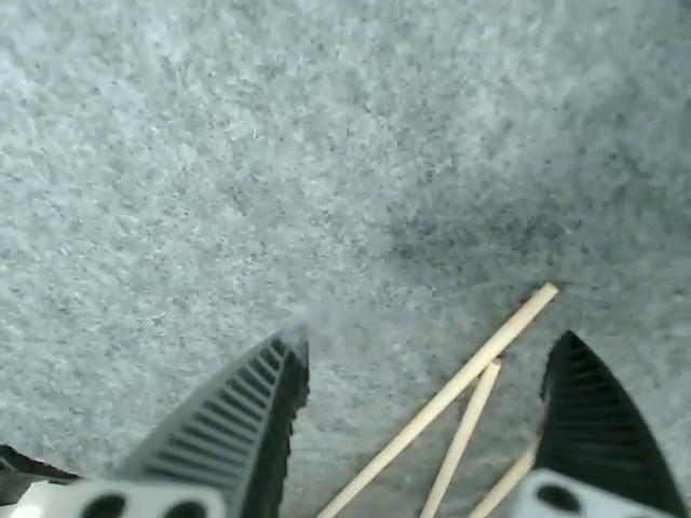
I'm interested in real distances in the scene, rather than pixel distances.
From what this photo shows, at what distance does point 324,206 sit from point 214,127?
0.038 m

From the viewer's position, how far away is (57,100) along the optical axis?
5.28 inches

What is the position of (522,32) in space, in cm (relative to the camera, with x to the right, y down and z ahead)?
(4.3, -5.5, 11.9)

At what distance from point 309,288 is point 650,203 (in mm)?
106

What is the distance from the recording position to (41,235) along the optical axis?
15.8 cm

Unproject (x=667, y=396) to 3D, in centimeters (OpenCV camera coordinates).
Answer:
(12.1, 5.1, 18.2)

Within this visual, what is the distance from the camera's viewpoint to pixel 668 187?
13.8 centimetres

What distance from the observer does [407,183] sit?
0.464 ft

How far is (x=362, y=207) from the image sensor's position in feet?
0.481

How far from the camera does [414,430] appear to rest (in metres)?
0.192

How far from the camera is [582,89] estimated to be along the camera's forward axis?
125 millimetres

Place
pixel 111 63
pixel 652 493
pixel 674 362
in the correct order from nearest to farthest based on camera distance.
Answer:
1. pixel 652 493
2. pixel 111 63
3. pixel 674 362

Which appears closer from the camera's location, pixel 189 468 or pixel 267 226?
pixel 189 468

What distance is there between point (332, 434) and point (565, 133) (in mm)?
144

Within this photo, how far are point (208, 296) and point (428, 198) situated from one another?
0.267 ft

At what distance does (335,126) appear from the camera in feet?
0.439

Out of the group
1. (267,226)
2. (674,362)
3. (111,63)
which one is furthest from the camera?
(674,362)

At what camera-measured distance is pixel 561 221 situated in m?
0.145

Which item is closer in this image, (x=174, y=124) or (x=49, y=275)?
(x=174, y=124)

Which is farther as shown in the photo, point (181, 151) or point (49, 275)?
point (49, 275)

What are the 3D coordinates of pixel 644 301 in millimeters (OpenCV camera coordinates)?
(97, 13, 159)

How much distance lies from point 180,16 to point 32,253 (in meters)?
0.095

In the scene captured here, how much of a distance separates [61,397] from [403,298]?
14.8cm
